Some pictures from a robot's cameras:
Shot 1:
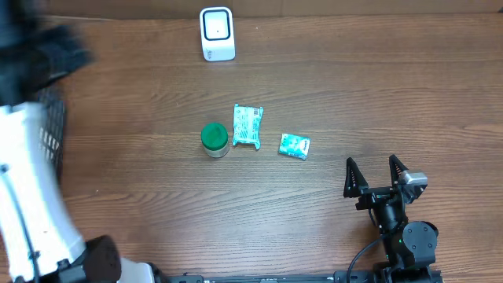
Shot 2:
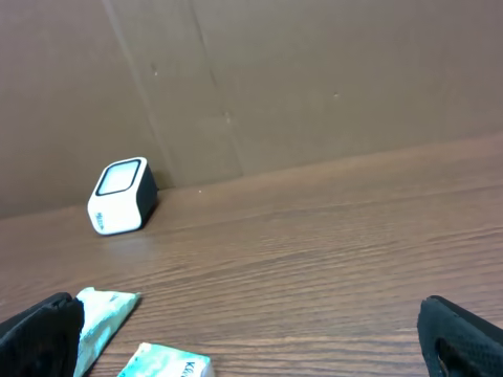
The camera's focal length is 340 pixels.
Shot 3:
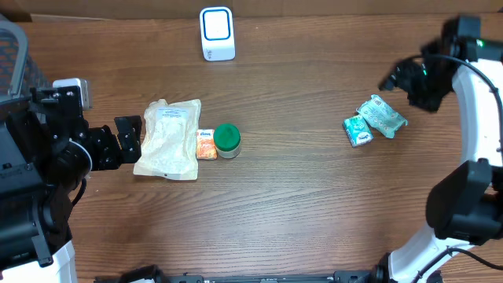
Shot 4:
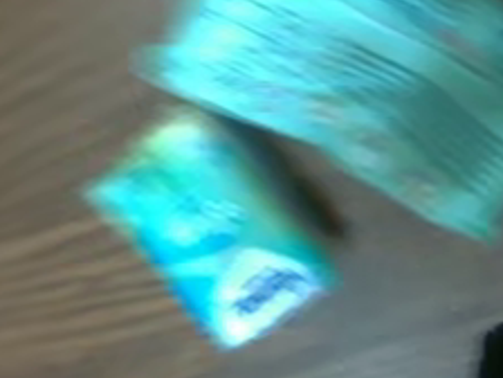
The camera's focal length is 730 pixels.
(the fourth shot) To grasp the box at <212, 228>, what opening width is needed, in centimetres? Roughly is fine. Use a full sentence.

The box at <212, 228> measures 7 cm across.

